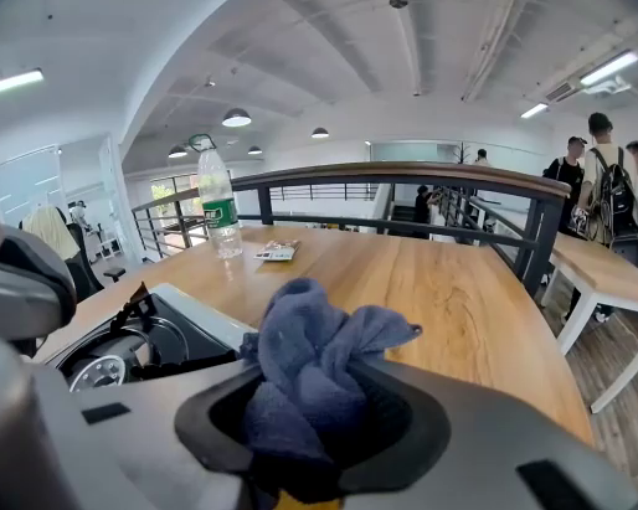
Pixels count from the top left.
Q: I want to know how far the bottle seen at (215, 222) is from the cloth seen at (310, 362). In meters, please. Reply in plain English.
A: The segment joining the bottle seen at (215, 222) and the cloth seen at (310, 362) has a length of 0.48 meters.
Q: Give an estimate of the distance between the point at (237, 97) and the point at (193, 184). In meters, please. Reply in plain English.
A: The point at (193, 184) lies at a distance from the point at (237, 97) of about 2.80 meters.
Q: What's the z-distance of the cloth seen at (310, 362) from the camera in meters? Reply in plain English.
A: Relative to the camera, the cloth seen at (310, 362) sits at a depth of 0.08 meters.
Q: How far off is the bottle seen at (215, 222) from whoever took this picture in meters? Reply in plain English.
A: The bottle seen at (215, 222) appears at a camera distance of 0.45 meters.
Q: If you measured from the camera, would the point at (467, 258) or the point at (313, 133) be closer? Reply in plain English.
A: Comparing the point at (467, 258) and the point at (313, 133), the smaller distance from the camera belongs to the point at (467, 258).
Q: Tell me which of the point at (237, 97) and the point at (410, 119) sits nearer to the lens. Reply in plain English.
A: Between the point at (237, 97) and the point at (410, 119), the one more in the foreground is the point at (237, 97).
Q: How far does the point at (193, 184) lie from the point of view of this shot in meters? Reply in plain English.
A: Measured from the camera, the point at (193, 184) is 4.79 meters away.
